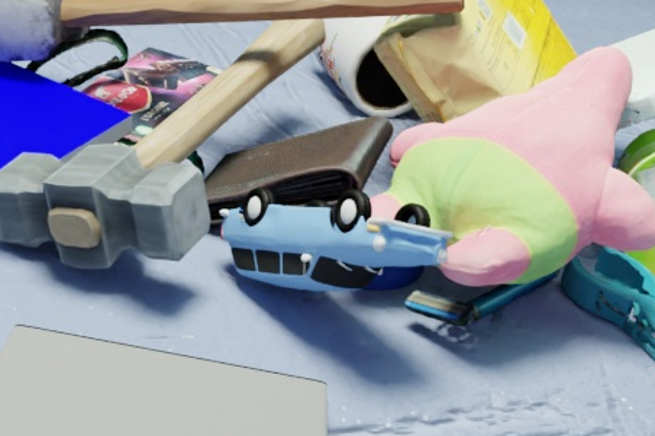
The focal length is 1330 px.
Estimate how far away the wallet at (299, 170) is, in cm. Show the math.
Edge pixels: (206, 176), (374, 168)
Actual size parallel to the image plane ≈ 10.7 cm
Apparent size = sqrt((374 - 206)^2 + (176 - 168)^2) = 168 px
Depth = focal length * actual size / apparent size = 1330 * 10.7 / 168 = 84.7 cm
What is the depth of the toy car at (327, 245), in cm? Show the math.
Edge pixels: (219, 233), (441, 263)
Actual size parallel to the image plane ≈ 12.4 cm
Apparent size = sqrt((441 - 219)^2 + (263 - 233)^2) = 224 px
Depth = focal length * actual size / apparent size = 1330 * 12.4 / 224 = 73.6 cm
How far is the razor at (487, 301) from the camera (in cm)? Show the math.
Edge pixels: (404, 304), (553, 275)
Actual size parallel to the image plane ≈ 9.4 cm
Apparent size = sqrt((553 - 404)^2 + (304 - 275)^2) = 152 px
Depth = focal length * actual size / apparent size = 1330 * 9.4 / 152 = 82.2 cm
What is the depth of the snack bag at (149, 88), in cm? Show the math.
Edge pixels: (127, 137), (212, 66)
Actual size parallel to the image plane ≈ 8.1 cm
Apparent size = sqrt((212 - 127)^2 + (137 - 66)^2) = 111 px
Depth = focal length * actual size / apparent size = 1330 * 8.1 / 111 = 97.1 cm
